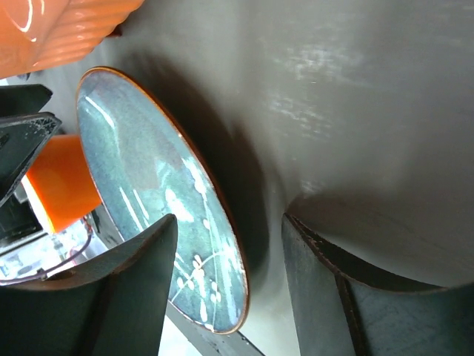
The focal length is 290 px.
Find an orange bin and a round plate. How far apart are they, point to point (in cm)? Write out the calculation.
Orange bin: at (58, 185), depth ≈ 29.7 cm
Round plate: at (150, 174), depth ≈ 22.9 cm
Difference in the image plane ≈ 11.7 cm
Depth difference = 29.7 - 22.9 = 6.8 cm
Straight-line distance = √(difference in the image plane² + depth difference²) = √(11.7² + 6.8²) = 13.5 cm
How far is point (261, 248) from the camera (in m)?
0.18
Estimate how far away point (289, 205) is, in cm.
14.4
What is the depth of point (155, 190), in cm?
23.6
